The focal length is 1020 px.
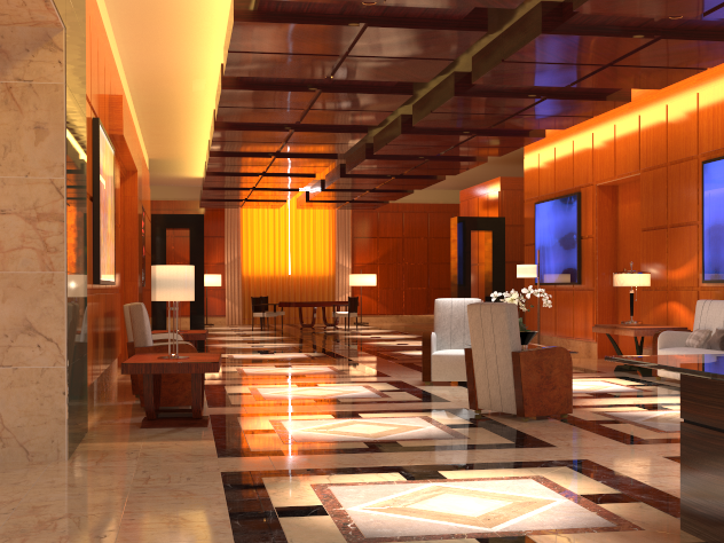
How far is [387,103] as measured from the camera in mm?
12122

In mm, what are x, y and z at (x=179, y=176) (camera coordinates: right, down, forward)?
(-5039, -2602, 28058)

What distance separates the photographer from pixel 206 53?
13391 millimetres

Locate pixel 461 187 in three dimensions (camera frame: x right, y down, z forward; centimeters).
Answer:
(304, -258, 3122)

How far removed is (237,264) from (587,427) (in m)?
23.5

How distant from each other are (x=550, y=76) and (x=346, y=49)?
92.9 inches

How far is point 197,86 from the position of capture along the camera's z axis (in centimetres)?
1556

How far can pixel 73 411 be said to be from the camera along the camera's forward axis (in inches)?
266

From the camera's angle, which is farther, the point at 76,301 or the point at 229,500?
the point at 76,301

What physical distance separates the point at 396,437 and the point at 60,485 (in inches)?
103

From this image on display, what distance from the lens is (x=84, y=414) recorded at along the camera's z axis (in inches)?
293

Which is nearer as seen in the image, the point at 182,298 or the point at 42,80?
the point at 42,80

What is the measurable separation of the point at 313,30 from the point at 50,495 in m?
4.82

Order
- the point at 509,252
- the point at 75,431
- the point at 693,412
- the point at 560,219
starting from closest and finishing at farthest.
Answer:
the point at 693,412, the point at 75,431, the point at 560,219, the point at 509,252

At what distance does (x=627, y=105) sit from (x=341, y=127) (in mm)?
4026

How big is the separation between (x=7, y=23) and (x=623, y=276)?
845 cm

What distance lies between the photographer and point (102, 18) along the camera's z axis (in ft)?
35.1

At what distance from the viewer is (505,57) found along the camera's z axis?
9810 millimetres

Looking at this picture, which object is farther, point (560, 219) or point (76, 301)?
point (560, 219)

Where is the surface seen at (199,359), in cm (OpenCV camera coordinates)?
(-127, 69, 795)

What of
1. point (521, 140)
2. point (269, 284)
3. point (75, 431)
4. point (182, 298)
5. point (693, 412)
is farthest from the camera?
point (269, 284)

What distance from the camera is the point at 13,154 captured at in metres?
6.39

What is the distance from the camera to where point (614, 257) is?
15.5m
